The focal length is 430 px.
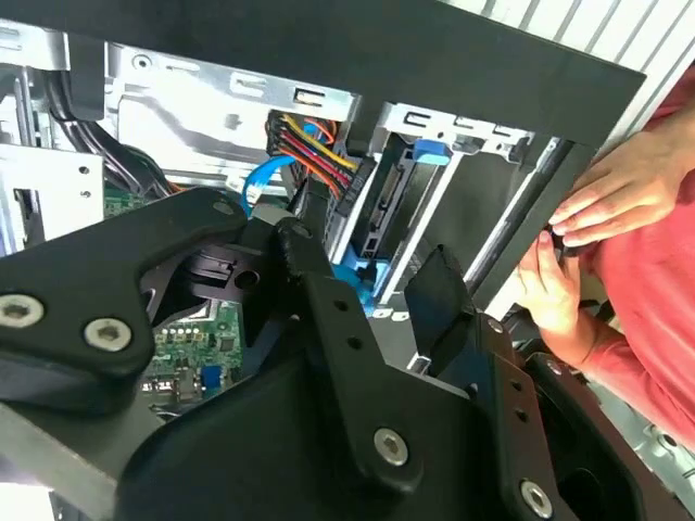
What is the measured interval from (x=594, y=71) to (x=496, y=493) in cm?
18.2

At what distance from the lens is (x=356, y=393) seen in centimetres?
7.2

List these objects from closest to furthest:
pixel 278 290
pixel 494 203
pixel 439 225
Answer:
pixel 278 290 < pixel 494 203 < pixel 439 225

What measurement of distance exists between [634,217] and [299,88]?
0.433 m

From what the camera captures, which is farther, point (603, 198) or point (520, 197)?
point (603, 198)

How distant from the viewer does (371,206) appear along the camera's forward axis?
0.229 m

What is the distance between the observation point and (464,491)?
2.80 inches

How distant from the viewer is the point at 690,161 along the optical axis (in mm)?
464

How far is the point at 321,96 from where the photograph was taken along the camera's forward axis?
6.17 inches

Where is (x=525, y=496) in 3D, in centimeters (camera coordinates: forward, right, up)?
(6.8, 2.8, -3.8)

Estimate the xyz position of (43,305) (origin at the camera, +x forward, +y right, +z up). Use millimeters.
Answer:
(64, -45, -7)

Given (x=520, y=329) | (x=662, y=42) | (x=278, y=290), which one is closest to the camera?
(x=278, y=290)

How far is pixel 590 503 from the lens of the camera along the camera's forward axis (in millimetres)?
91

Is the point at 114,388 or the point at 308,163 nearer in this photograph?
the point at 114,388

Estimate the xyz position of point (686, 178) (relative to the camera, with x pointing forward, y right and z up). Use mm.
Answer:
(573, 460, 106)

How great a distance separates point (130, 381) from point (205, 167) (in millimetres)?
304

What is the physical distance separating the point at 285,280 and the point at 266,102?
2.97 inches

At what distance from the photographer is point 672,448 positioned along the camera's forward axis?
77.86 inches

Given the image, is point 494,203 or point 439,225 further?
point 439,225

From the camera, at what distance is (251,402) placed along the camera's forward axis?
70mm

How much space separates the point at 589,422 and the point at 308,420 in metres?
0.070

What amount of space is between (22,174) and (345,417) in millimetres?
150

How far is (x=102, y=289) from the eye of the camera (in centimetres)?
7.1
